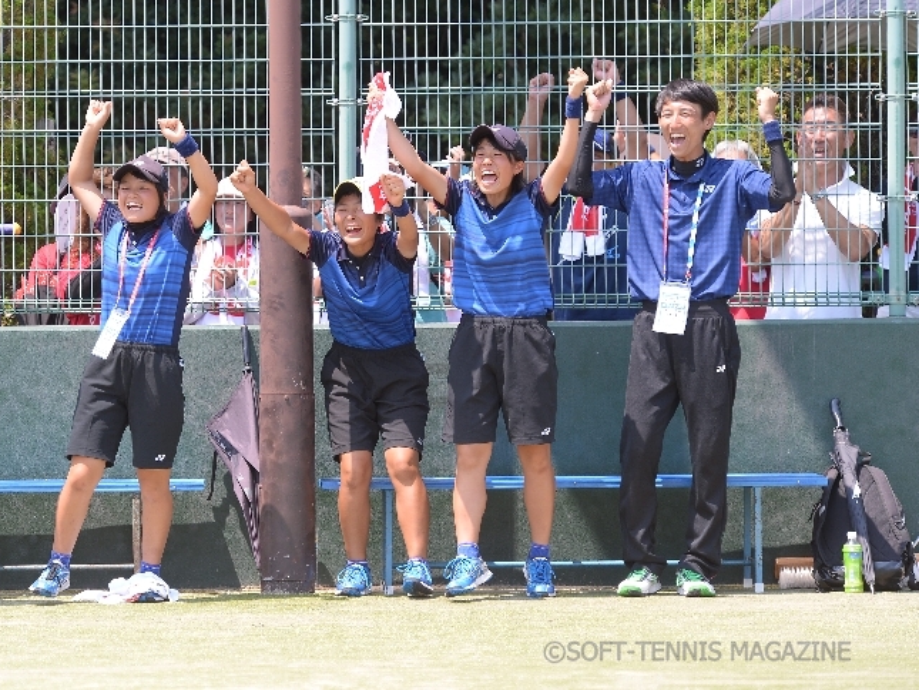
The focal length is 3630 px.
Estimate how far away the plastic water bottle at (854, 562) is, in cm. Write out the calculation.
Endpoints: (851, 531), (854, 592)
Physical span ≈ 26.6 cm
Apparent span = sqrt((854 - 851)^2 + (592 - 531)^2) = 61 px
Depth = focal length * physical span / apparent span = 3630 * 26.6 / 61 = 1582.9 cm
